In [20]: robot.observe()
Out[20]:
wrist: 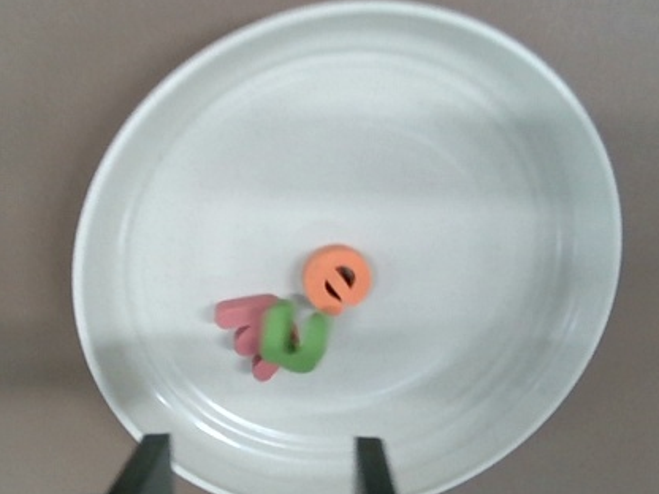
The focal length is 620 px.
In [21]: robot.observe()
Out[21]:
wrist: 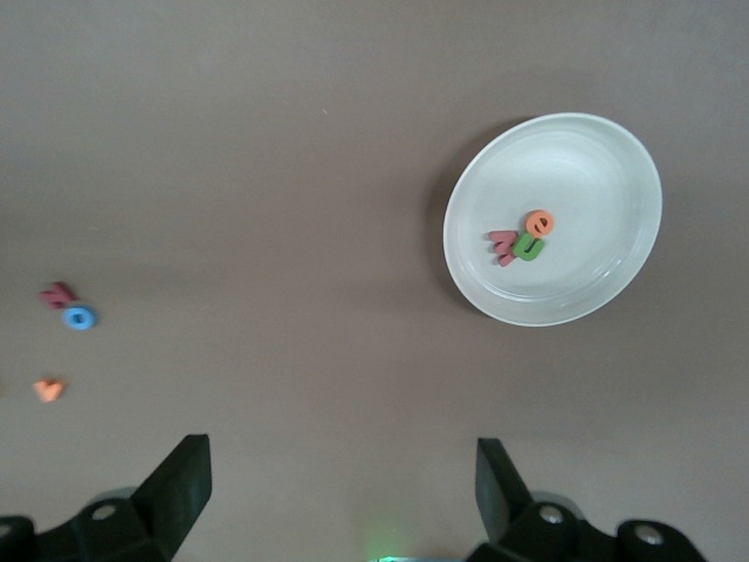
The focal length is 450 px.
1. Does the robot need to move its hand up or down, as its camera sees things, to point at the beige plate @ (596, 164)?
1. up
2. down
1. up
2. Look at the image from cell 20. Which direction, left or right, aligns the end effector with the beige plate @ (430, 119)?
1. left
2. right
2. right
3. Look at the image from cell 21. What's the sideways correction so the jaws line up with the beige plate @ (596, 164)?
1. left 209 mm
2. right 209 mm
2. right 209 mm
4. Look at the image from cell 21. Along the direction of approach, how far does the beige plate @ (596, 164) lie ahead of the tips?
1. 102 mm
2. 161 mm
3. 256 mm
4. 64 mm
3. 256 mm
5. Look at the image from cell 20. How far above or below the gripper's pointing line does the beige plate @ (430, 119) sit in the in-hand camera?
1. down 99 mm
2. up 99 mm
2. up 99 mm
